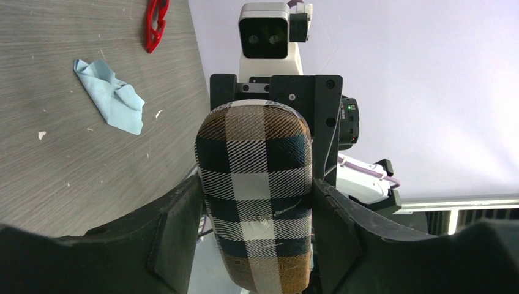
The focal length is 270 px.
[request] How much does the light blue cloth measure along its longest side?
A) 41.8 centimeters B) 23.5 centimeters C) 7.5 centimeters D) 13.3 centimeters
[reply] D
